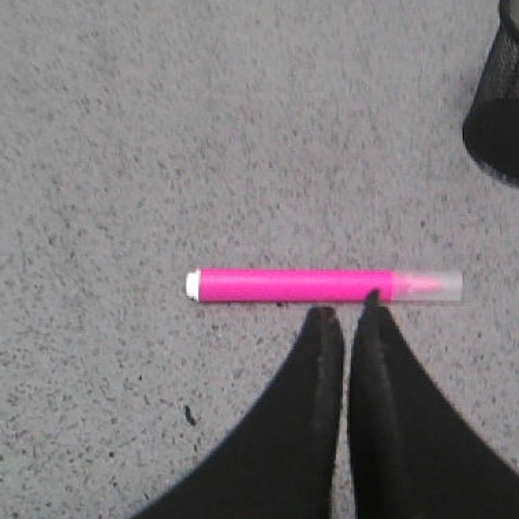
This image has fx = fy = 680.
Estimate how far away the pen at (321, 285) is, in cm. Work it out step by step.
True span ≈ 13.4 cm
Edges: (186, 285), (461, 285)
Apparent span = 461 − 186 = 275 px
Depth = focal length × true span / apparent span = 680 × 13.4 / 275 = 33.1 cm
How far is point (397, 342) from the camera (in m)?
0.097
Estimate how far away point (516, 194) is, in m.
0.399
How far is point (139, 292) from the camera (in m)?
0.325
